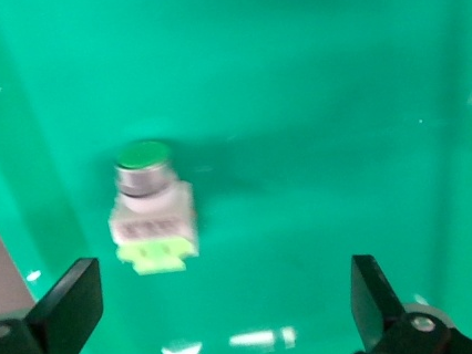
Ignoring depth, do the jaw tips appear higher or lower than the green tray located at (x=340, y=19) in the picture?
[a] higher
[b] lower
b
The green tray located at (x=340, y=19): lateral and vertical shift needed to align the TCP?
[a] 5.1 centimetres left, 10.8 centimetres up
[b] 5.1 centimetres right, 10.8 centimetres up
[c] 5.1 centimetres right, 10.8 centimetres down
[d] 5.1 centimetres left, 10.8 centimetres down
b
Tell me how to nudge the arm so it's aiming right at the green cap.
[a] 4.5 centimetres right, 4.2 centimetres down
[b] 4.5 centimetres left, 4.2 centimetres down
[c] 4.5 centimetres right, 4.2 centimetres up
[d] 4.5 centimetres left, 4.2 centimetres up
d
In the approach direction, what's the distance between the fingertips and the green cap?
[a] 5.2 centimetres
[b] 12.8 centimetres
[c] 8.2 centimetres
a
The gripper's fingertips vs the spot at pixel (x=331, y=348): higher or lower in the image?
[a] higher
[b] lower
a
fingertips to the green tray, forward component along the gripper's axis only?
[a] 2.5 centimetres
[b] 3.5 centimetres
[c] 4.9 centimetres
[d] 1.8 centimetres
c
